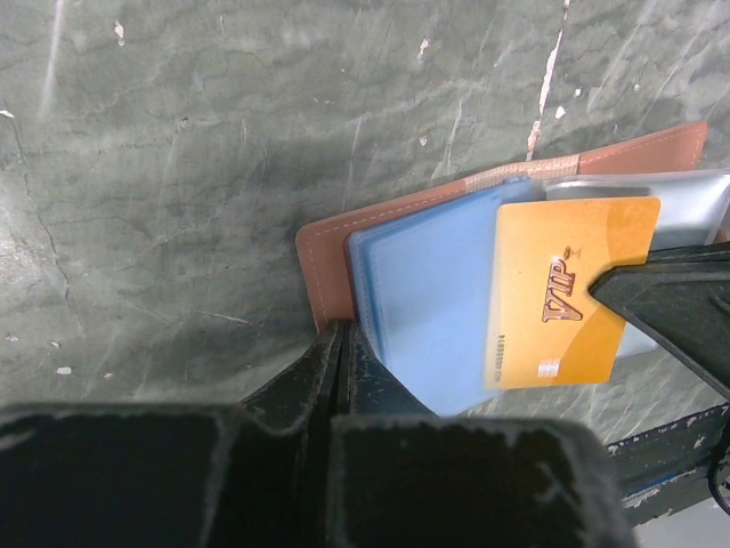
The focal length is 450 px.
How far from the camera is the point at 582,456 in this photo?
3.2cm

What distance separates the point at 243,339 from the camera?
0.142 metres

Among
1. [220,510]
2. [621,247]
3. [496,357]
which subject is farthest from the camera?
[496,357]

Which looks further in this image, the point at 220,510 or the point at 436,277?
the point at 436,277

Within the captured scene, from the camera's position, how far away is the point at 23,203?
0.103 meters

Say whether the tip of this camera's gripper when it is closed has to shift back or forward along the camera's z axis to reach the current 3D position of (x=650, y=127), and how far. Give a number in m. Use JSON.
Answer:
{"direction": "forward", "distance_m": 0.025}

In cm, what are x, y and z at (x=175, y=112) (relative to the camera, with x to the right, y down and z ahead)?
(-4.6, -4.0, 10.7)

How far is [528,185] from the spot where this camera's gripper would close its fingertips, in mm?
74

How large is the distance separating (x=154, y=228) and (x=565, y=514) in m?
0.115

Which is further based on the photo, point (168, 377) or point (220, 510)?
point (168, 377)

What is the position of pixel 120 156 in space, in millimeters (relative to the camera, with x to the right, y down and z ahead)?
(-59, -29, 107)

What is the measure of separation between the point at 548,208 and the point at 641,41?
0.227 ft

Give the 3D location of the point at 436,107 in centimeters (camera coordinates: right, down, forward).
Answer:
(2.2, -5.1, 13.4)

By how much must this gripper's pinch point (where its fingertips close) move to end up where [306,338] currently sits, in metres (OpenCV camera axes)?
(-0.021, 0.002, 0.003)

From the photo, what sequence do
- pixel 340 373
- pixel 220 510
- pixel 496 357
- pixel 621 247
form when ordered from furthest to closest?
pixel 496 357, pixel 621 247, pixel 340 373, pixel 220 510

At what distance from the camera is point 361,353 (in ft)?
0.360

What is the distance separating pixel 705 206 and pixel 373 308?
0.400 ft

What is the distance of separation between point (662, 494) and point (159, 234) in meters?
0.415

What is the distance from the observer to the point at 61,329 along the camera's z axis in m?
0.118

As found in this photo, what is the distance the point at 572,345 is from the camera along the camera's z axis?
17.8 centimetres

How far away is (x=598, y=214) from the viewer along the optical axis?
0.488 ft

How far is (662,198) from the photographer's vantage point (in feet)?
0.494

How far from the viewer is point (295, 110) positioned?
0.388ft

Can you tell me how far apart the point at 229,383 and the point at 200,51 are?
98 millimetres

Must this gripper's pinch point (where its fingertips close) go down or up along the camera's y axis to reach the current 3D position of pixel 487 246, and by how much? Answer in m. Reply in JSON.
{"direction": "up", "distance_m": 0.029}

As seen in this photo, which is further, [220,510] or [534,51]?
[534,51]

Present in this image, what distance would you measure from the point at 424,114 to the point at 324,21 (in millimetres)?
39
